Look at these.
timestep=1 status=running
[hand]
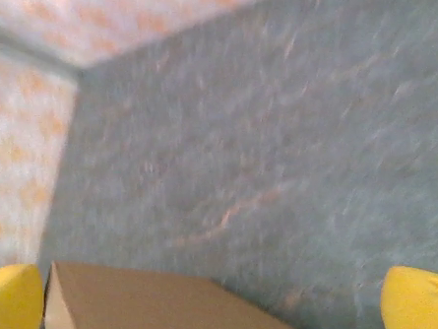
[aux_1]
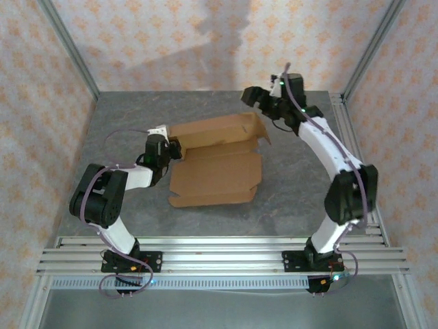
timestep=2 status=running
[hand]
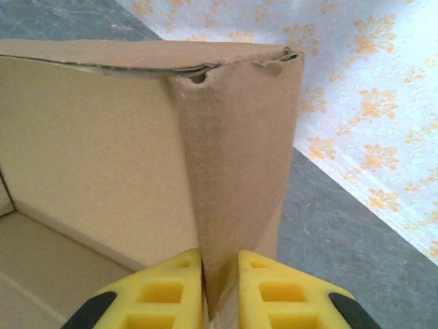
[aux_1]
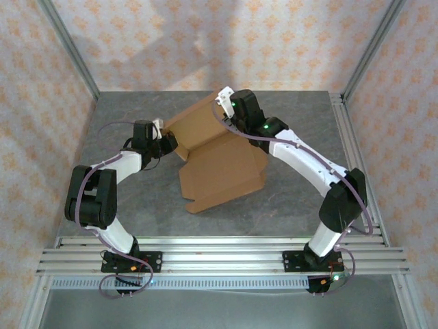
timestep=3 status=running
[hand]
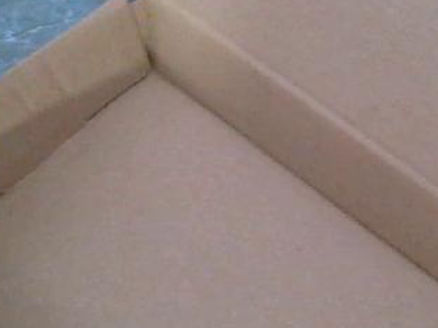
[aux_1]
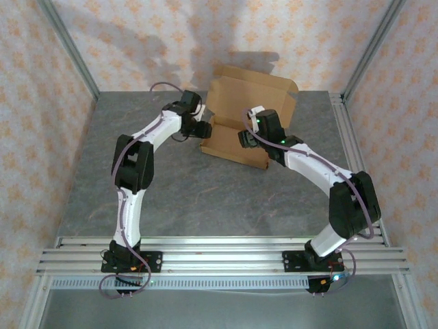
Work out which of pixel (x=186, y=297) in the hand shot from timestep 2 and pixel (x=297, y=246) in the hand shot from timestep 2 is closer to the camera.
pixel (x=186, y=297) in the hand shot from timestep 2

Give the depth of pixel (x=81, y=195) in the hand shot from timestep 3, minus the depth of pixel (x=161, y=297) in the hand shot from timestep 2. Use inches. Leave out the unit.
8.7

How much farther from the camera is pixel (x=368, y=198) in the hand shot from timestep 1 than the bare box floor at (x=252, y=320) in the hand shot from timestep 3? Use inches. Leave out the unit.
2.9

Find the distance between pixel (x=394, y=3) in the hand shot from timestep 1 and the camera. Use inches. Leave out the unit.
13.7

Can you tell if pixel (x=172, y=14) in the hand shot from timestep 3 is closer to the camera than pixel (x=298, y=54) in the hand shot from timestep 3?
no

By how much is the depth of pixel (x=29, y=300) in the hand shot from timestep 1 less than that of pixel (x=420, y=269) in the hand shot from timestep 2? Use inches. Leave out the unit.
15.3

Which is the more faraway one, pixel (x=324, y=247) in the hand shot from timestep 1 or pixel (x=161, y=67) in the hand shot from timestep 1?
pixel (x=161, y=67) in the hand shot from timestep 1

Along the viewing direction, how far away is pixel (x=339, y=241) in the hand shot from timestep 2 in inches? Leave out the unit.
17.4

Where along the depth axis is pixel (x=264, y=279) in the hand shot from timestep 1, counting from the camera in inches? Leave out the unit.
14.9

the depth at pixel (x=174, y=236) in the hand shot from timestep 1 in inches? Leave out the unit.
18.9

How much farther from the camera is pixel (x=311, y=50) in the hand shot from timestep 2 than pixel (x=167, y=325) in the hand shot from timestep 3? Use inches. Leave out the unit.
5.1

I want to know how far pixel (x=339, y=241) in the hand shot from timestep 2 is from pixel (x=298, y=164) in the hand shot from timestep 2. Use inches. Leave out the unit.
5.7

